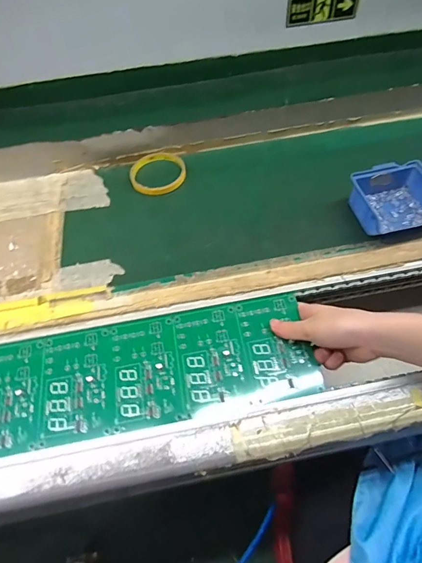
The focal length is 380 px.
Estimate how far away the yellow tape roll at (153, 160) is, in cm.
58.9
